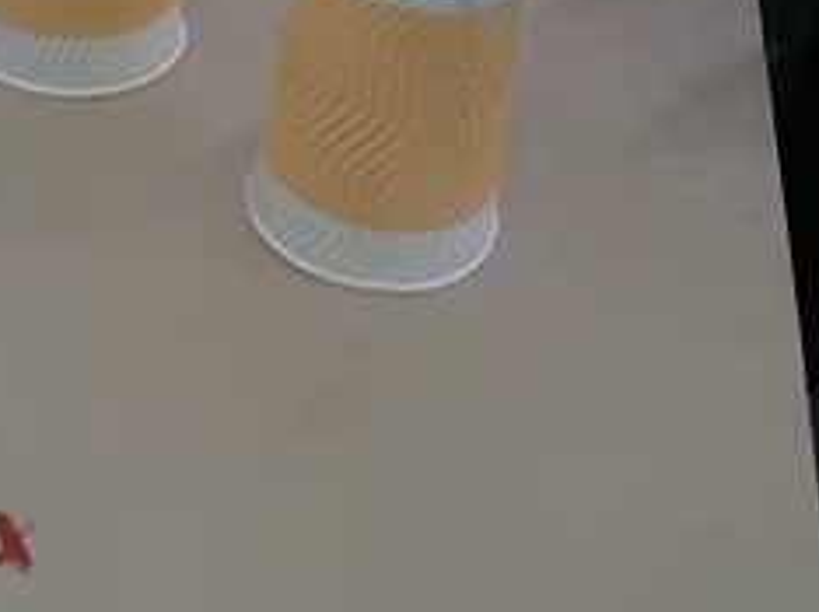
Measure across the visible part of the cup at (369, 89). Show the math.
Real size: about 5.8 cm
Opposite edges: (279, 80), (509, 105)
Apparent size = sqrt((509 - 279)^2 + (105 - 80)^2) = 231 px
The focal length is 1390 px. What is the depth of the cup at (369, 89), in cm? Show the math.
Distance = focal length * real size / apparent size = 1390 * 5.8 / 231 = 34.9 cm
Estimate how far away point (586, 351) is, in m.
0.35
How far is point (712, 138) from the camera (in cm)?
42.3
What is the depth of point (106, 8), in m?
0.40
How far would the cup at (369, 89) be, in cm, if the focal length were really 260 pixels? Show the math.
Distance = focal length * real size / apparent size = 260 * 5.8 / 231 = 6.5 cm
